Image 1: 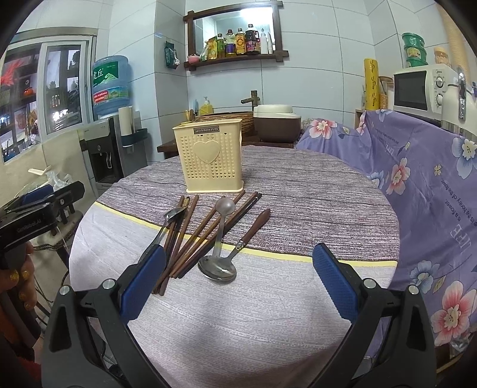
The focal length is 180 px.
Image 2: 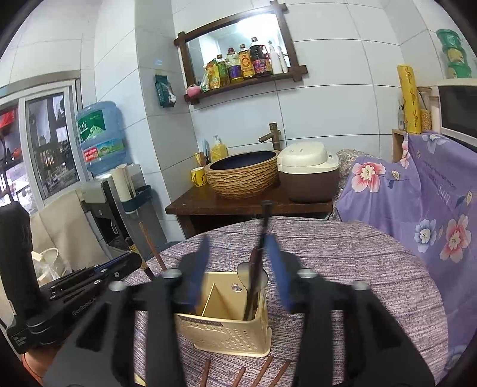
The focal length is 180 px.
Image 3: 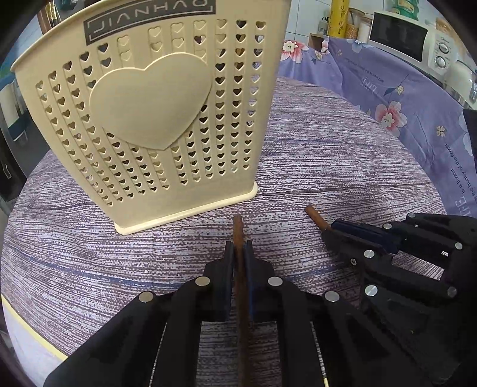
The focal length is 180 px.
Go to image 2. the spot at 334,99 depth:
829 mm
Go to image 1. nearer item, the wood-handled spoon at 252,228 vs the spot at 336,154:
the wood-handled spoon at 252,228
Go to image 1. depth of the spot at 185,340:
131 mm
